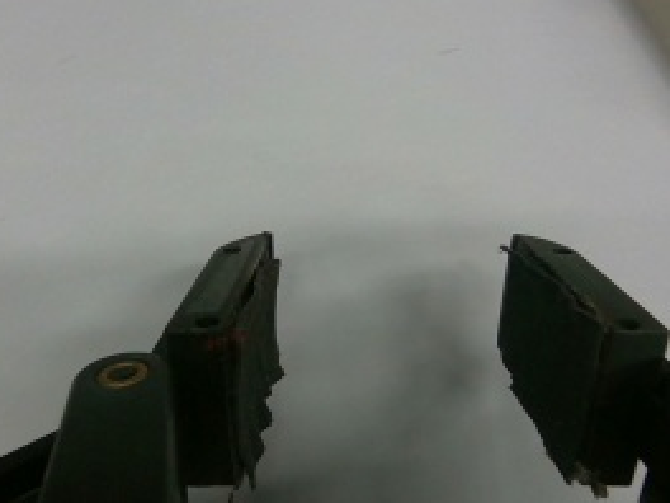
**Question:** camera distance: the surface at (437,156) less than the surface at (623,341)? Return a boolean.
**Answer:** False

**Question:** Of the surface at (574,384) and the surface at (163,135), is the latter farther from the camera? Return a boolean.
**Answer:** True

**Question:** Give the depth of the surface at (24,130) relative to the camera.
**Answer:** 0.140 meters.

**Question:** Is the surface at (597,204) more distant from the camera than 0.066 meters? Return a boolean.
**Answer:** True

